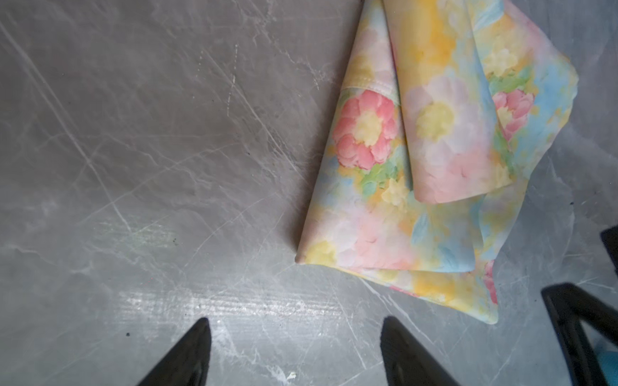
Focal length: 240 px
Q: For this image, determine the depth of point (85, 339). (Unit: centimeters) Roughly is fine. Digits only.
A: 14
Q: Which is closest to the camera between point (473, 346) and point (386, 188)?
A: point (386, 188)
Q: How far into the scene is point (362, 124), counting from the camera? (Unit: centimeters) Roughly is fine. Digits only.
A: 16
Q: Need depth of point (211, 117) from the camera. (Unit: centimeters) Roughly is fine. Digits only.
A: 15
